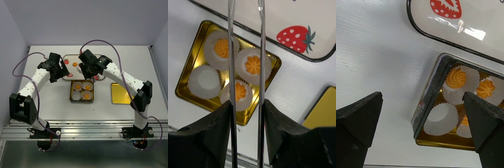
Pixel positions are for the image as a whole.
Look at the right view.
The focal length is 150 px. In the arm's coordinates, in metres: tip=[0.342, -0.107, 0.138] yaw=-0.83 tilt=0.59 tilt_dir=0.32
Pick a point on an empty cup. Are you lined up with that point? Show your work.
Empty cup: pixel (440, 116)
Going straight down, the gripper lands at: (406, 63)
Offset right in the picture ~ 0.065 m
Offset up in the picture ~ -0.122 m
Picture right, in the arm's axes = (cos(yaw), sin(yaw)) = (cos(-0.83), sin(-0.83)) = (0.675, -0.738)
Picture up, in the arm's axes = (-sin(yaw), cos(yaw)) = (0.738, 0.675)
Move = offset right * picture right + offset up * picture up = 0.065 * (0.675, -0.738) + (-0.122) * (0.738, 0.675) = (-0.046, -0.130) m
Target = tip + move = (0.342, -0.107) + (-0.046, -0.130) = (0.296, -0.237) m
Length of the move = sqrt((-0.046)**2 + (-0.130)**2) = 0.138 m
Lined up (within 0.02 m)? 0.138 >= 0.02, so no
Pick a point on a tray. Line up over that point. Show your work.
Tray: pixel (485, 19)
Going straight down, the gripper lands at: (406, 63)
Offset right in the picture ~ 0.142 m
Offset up in the picture ~ 0.072 m
Picture right, in the arm's axes = (cos(yaw), sin(yaw)) = (cos(-0.83), sin(-0.83)) = (0.675, -0.738)
Picture up, in the arm's axes = (-sin(yaw), cos(yaw)) = (0.738, 0.675)
Move = offset right * picture right + offset up * picture up = 0.142 * (0.675, -0.738) + 0.072 * (0.738, 0.675) = (0.149, -0.056) m
Target = tip + move = (0.342, -0.107) + (0.149, -0.056) = (0.491, -0.163) m
Length of the move = sqrt(0.149**2 + (-0.056)**2) = 0.159 m
Already lined up (within 0.02 m)? 0.159 >= 0.02, so no
